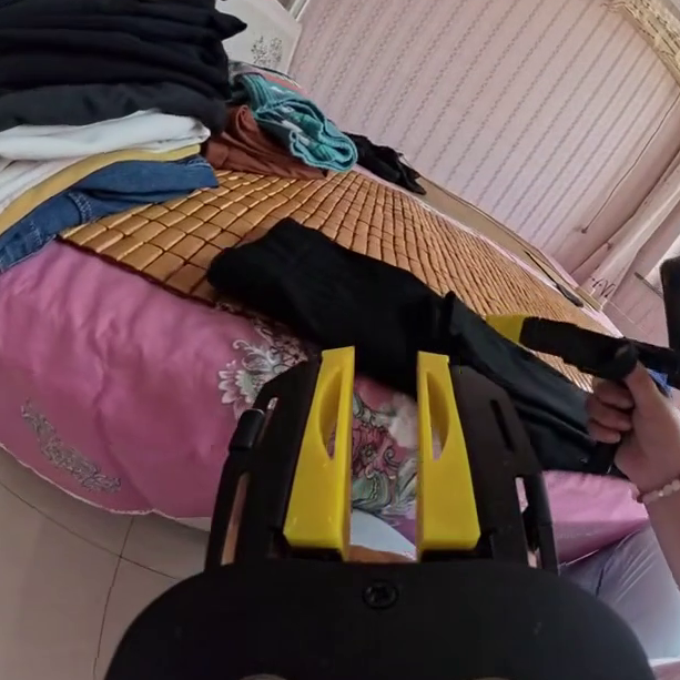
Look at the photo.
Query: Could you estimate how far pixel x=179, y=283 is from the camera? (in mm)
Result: 287 millimetres
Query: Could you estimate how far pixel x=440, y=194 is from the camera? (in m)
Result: 1.755 metres
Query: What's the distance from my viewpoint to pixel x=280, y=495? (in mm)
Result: 70 millimetres
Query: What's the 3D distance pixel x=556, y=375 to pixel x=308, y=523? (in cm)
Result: 51.9 centimetres
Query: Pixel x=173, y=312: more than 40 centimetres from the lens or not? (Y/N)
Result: N
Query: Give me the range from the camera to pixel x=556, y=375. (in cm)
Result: 43.4 centimetres
